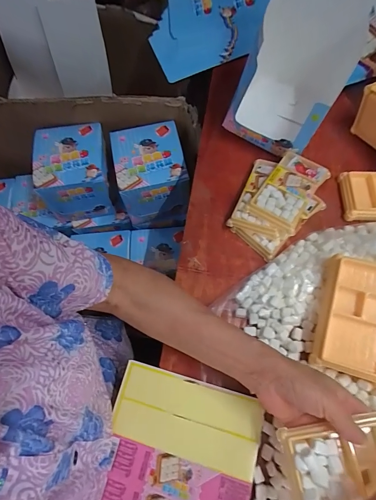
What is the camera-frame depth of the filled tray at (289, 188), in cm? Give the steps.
Edge pixels: (315, 162), (277, 227)
True size across the line of sight ≈ 11.0 cm
Size in pixels = √((315 − 277)² + (227 − 162)²) = 75 px
Focal length ≈ 310 px
Depth = focal length × true size ÷ size in pixels = 310 × 11.0 ÷ 75 = 45.5 cm
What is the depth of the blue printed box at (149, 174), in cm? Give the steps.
Edge pixels: (142, 125), (163, 226)
True size across the line of sight ≈ 23.7 cm
Size in pixels = √((163 − 142)² + (226 − 125)²) = 103 px
Depth = focal length × true size ÷ size in pixels = 310 × 23.7 ÷ 103 = 71.3 cm
